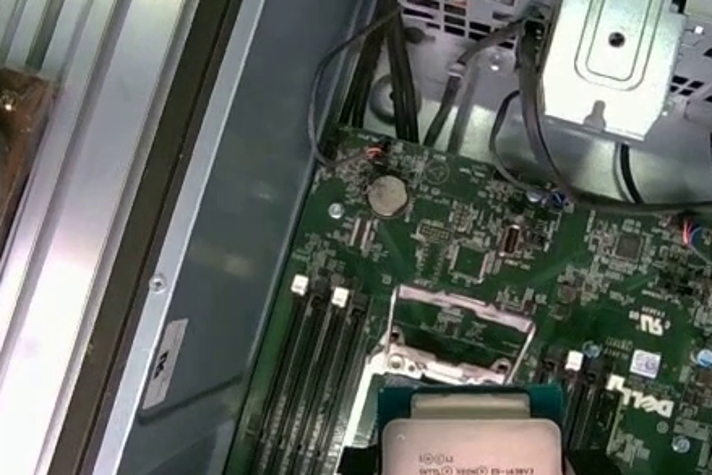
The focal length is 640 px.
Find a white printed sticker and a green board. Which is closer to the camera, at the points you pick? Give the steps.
White printed sticker: at (161, 388), depth ~ 21.9 cm
Green board: at (610, 287), depth ~ 31.8 cm
Compare the depths: 21.9 < 31.8
Closer: white printed sticker
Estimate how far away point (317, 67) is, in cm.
29.0
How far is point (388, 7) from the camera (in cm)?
33.2
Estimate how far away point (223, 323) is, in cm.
26.1
